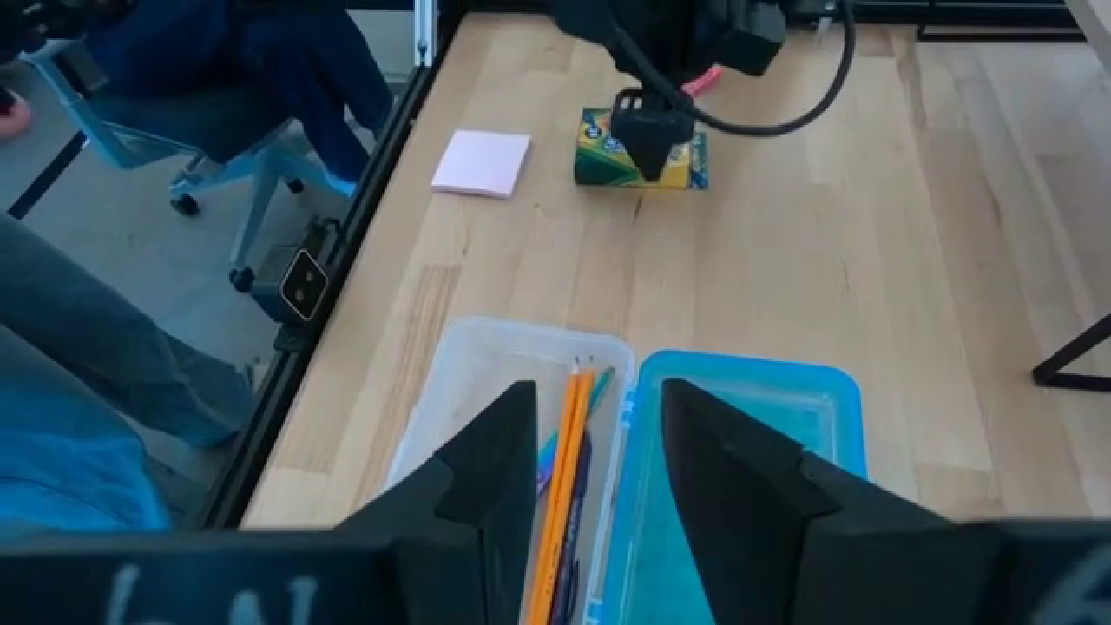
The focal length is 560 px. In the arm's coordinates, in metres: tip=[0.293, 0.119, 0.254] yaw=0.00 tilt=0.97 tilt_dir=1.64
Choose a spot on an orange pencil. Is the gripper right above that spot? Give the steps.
Orange pencil: at (565, 469)
Spot straight below the gripper: (615, 599)
Error right in the picture ≈ -0.028 m
Error up in the picture ≈ 0.073 m
Picture right, in the arm's axes = (cos(yaw), sin(yaw)) = (cos(0.00), sin(0.00)) = (1.000, 0.000)
Picture up, in the arm's axes = (-sin(yaw), cos(yaw)) = (0.000, 1.000)
Move = error right × picture right + error up × picture up = -0.028 × (1.000, 0.000) + 0.073 × (0.000, 1.000) = (-0.028, 0.073) m
Goal = tip + move = (0.293, 0.119) + (-0.028, 0.073) = (0.265, 0.192) m
Length of the move = √((-0.028)² + 0.073²) = 0.078 m
Lined up (within 0.02 m)? 0.078 ≥ 0.02, so no
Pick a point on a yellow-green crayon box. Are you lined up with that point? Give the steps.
Yellow-green crayon box: at (603, 164)
Spot straight below the gripper: (615, 599)
Error right in the picture ≈ 0.009 m (measured in the arm's xy plane; from this camera angle, the point appears left of the landing spot)
Error up in the picture ≈ 0.336 m
Picture right, in the arm's axes = (cos(yaw), sin(yaw)) = (cos(0.00), sin(0.00)) = (1.000, 0.000)
Picture up, in the arm's axes = (-sin(yaw), cos(yaw)) = (0.000, 1.000)
Move = error right × picture right + error up × picture up = 0.009 × (1.000, 0.000) + 0.336 × (0.000, 1.000) = (0.009, 0.336) m
Goal = tip + move = (0.293, 0.119) + (0.009, 0.336) = (0.302, 0.455) m
Length of the move = √(0.009² + 0.336²) = 0.336 m
Lined up (within 0.02 m)? 0.336 ≥ 0.02, so no
